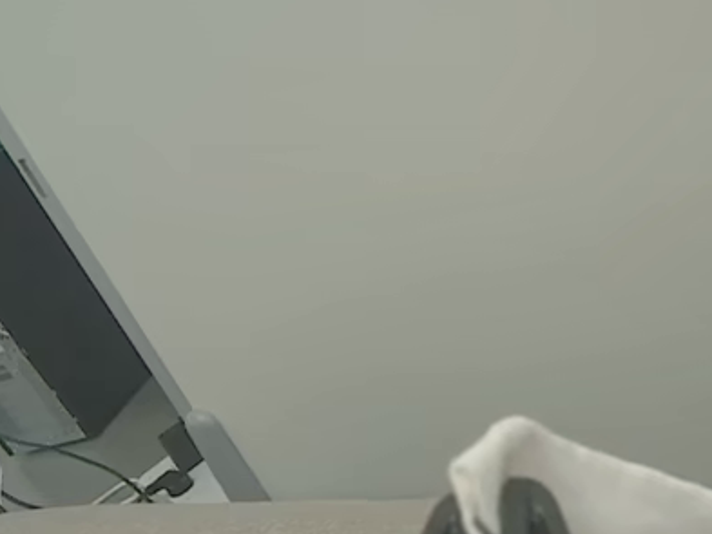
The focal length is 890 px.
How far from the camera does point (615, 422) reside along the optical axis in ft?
2.010

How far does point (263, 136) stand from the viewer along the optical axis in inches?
23.70

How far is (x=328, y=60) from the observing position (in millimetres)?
549

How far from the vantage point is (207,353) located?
2.466 ft

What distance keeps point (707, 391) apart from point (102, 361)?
951 mm

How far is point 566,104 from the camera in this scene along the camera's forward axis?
49.9 centimetres

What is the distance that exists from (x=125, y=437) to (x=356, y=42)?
879mm

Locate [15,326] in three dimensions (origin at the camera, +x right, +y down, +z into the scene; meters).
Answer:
(-0.430, 0.079, 1.195)

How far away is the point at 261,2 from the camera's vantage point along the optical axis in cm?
54.4

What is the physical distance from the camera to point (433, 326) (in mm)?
641

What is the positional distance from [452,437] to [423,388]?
0.048 metres

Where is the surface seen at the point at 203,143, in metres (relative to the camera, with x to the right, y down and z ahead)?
(-0.100, -0.081, 0.626)

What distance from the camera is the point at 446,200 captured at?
0.573m

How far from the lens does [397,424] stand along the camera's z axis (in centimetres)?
71.4

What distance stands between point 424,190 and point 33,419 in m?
0.870

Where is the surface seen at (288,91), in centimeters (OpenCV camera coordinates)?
(-4.0, -10.8, 57.4)

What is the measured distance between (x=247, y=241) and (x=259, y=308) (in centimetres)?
6.1

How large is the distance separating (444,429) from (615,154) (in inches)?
11.09
